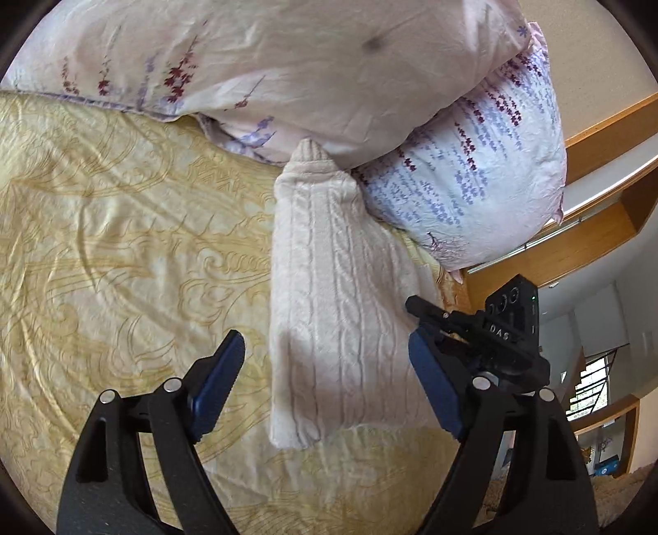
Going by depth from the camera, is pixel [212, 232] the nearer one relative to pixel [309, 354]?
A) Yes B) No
B) No
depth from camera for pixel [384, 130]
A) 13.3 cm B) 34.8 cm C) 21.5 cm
C) 21.5 cm
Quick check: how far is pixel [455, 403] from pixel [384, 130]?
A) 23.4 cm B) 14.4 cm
A) 23.4 cm
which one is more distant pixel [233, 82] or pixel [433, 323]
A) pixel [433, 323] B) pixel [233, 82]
A) pixel [433, 323]
